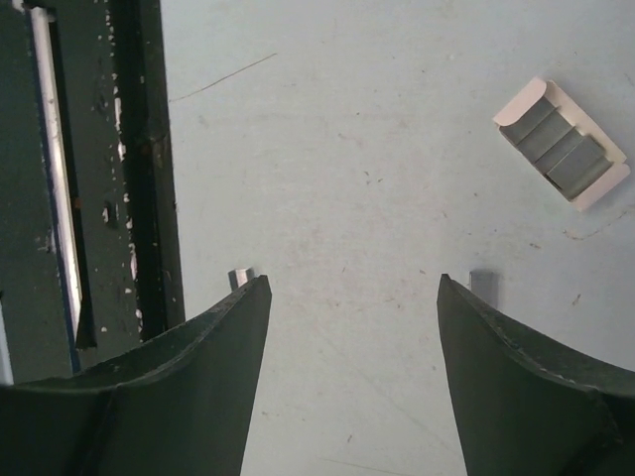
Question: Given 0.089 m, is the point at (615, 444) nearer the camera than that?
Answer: yes

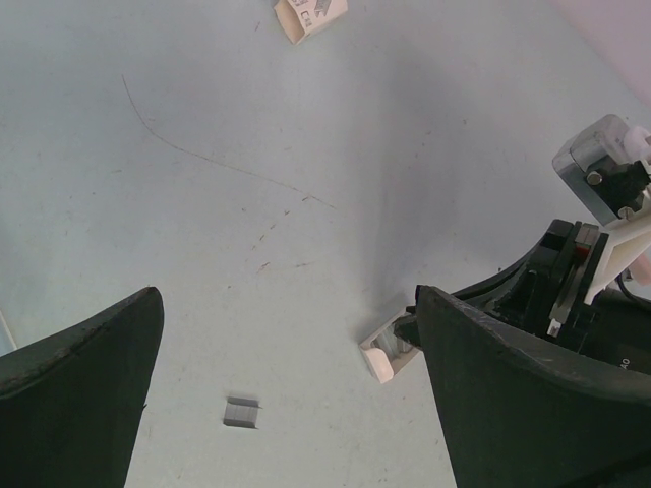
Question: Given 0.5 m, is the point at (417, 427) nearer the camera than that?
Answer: yes

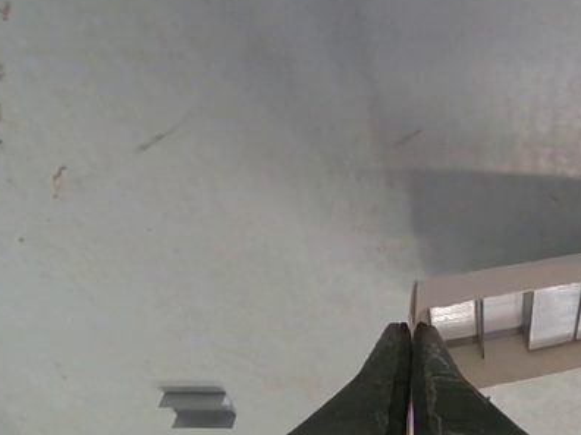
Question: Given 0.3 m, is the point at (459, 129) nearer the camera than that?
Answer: yes

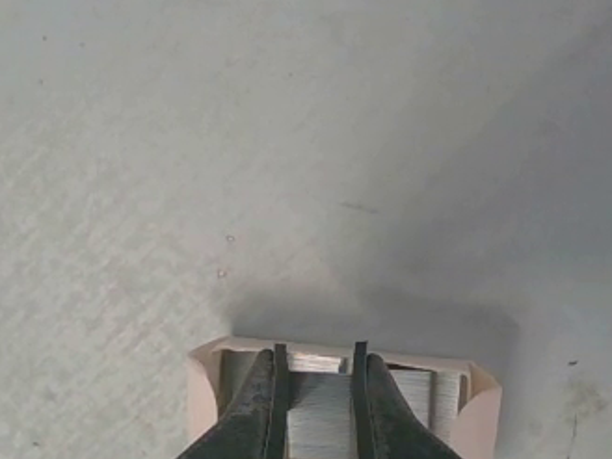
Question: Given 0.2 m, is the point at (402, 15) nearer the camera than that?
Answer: yes

